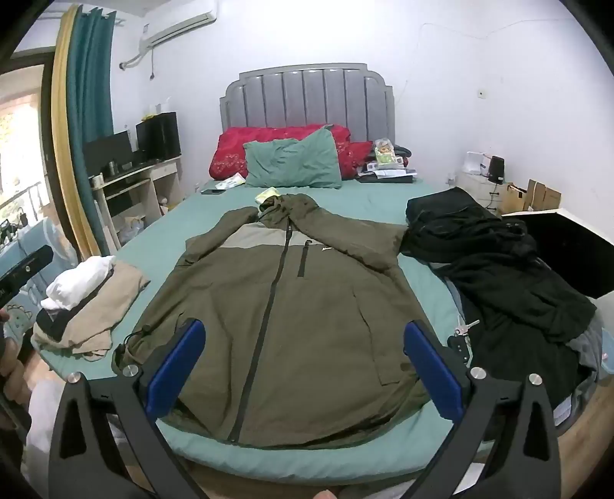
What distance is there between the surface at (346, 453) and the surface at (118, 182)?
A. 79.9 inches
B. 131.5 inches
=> A. 79.9 inches
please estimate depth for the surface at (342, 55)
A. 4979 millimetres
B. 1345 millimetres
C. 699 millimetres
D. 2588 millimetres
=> B. 1345 millimetres
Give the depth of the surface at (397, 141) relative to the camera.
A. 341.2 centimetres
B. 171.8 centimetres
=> B. 171.8 centimetres
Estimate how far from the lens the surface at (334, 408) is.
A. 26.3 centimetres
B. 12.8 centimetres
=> A. 26.3 centimetres
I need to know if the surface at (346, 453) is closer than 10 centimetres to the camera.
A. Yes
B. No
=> B. No
